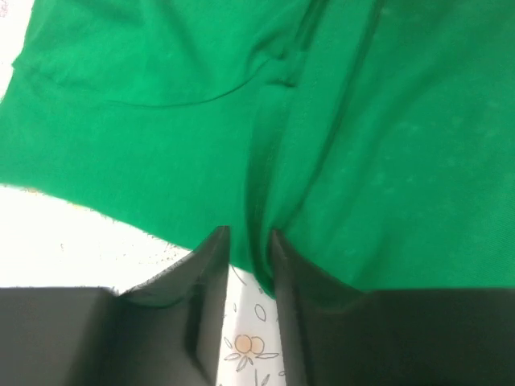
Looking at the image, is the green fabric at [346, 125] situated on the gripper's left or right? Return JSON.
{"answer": "right"}
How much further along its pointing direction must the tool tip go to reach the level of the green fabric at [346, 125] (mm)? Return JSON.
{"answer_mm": 43}
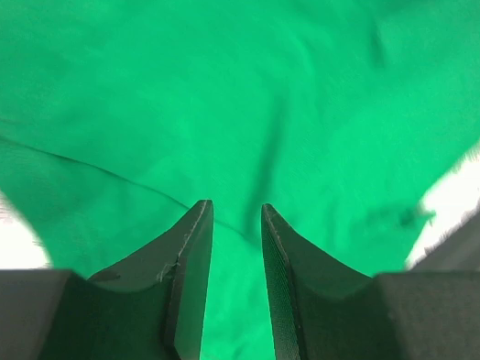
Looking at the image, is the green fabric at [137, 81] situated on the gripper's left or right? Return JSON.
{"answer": "left"}
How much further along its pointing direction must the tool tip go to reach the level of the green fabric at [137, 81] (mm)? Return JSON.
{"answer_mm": 59}
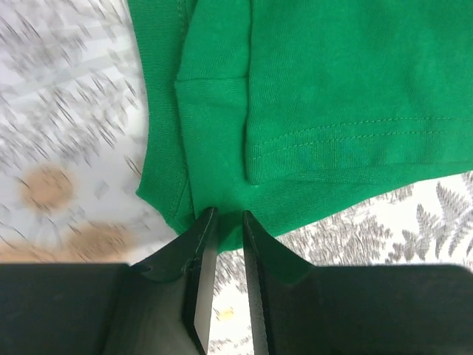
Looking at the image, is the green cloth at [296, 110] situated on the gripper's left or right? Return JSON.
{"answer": "right"}
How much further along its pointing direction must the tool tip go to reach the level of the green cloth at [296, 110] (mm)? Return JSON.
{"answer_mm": 30}
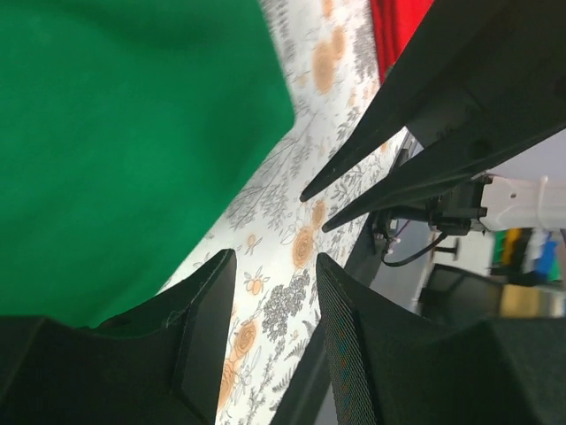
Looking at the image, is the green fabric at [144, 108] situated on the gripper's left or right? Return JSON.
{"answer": "left"}
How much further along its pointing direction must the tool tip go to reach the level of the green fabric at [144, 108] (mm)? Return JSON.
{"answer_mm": 48}
